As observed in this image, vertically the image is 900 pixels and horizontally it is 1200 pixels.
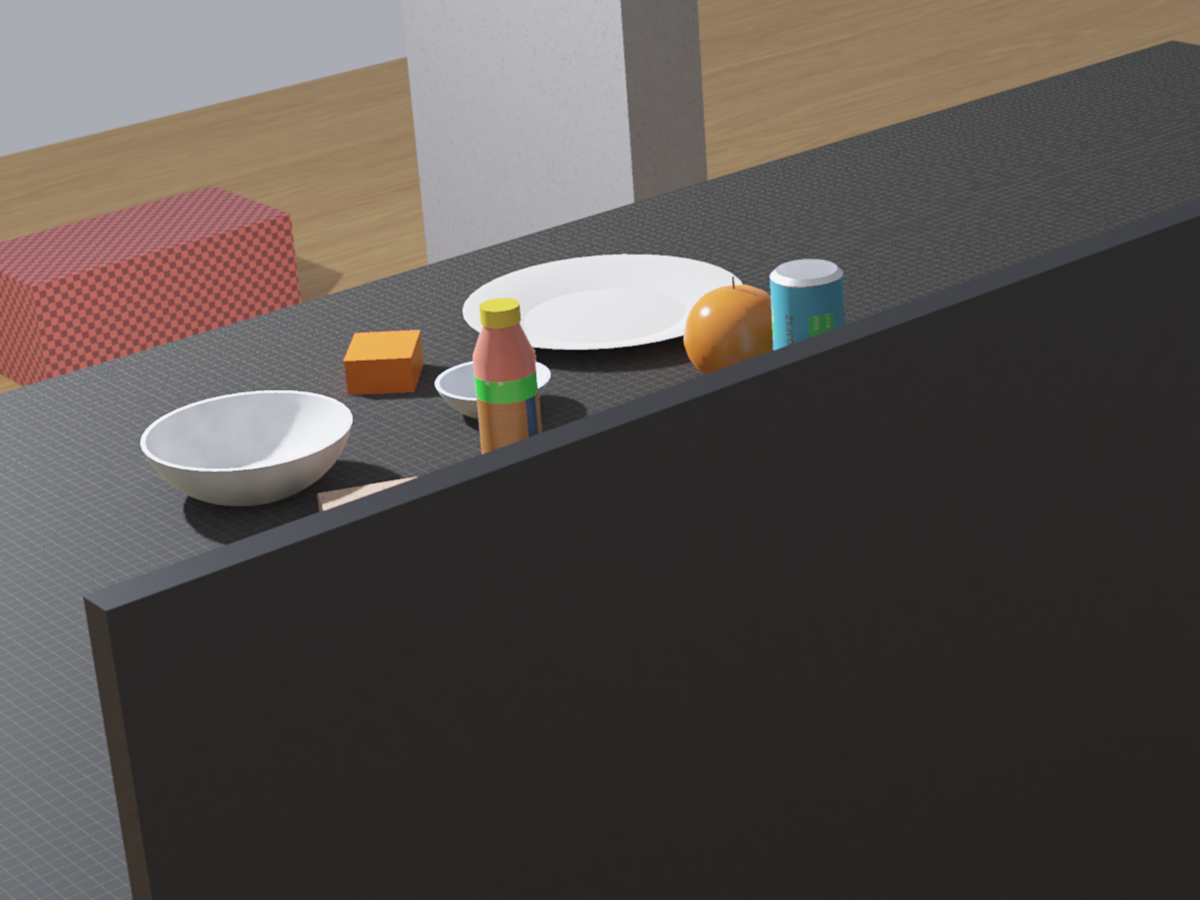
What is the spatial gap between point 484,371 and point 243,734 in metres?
0.78

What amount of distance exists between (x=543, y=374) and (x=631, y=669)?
2.624ft

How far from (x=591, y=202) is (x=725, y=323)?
5.593ft

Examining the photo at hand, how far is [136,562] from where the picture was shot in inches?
70.89

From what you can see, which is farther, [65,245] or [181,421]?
[65,245]

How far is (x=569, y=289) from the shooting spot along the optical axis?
226.4cm

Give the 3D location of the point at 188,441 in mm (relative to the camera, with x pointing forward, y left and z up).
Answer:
(1939, 311, 6)

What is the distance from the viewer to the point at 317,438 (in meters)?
1.94

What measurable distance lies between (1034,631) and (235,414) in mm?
756

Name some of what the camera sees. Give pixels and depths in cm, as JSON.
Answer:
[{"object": "bottle", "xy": [505, 377], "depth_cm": 186.3}, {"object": "plate", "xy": [603, 299], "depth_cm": 223.9}]

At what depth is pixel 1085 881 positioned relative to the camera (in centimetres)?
152.0

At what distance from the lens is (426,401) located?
2.05 metres

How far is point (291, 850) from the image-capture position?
1.14 metres

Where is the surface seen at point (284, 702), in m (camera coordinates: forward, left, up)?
(1.116, 0.137, -0.110)

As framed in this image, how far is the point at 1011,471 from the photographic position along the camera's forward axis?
1.38m

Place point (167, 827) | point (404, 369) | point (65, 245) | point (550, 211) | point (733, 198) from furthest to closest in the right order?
point (65, 245) → point (550, 211) → point (733, 198) → point (404, 369) → point (167, 827)

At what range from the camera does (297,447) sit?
194.7 cm

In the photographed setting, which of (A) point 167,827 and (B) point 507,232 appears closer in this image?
(A) point 167,827
